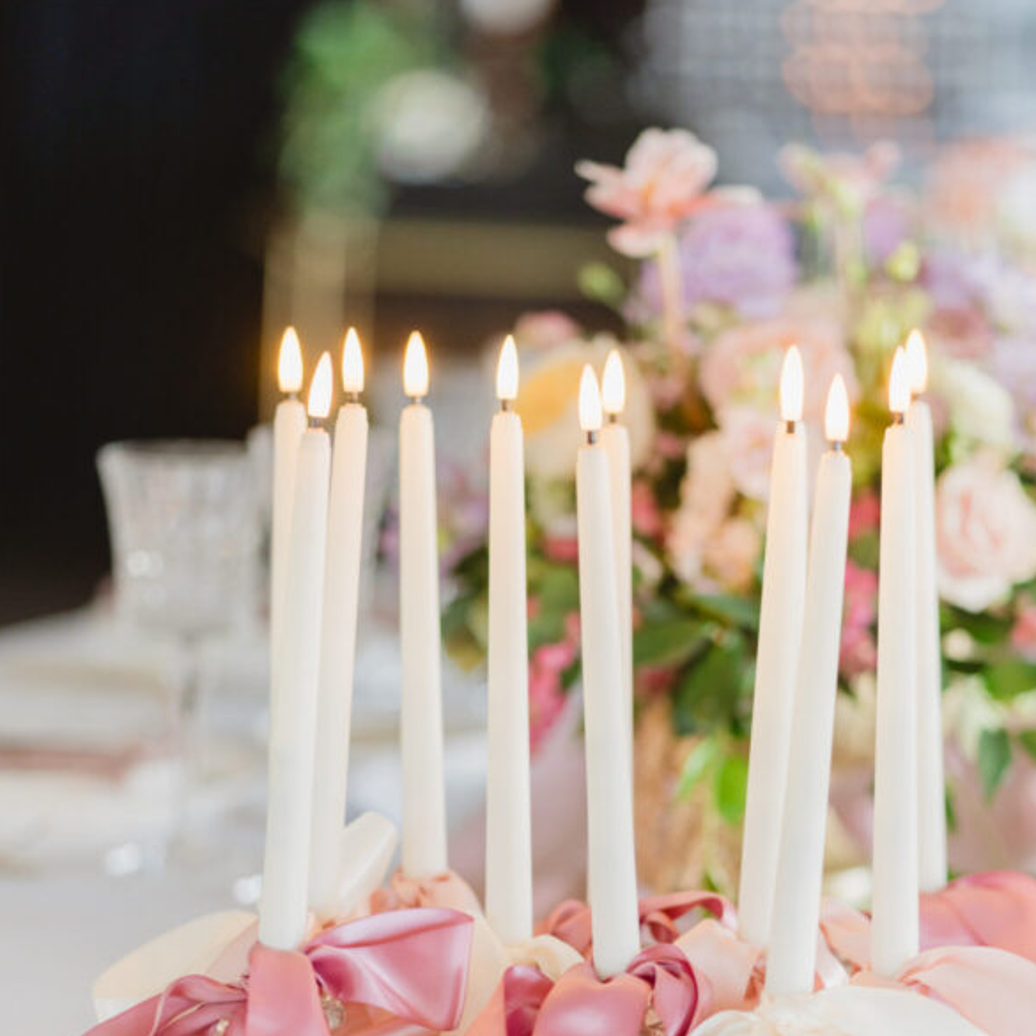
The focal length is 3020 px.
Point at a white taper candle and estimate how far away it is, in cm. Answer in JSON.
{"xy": [898, 703], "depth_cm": 105.9}
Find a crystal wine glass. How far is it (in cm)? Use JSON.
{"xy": [179, 576], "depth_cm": 160.0}
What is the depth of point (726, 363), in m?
1.379
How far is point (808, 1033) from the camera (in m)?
1.049
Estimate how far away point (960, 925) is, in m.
1.166
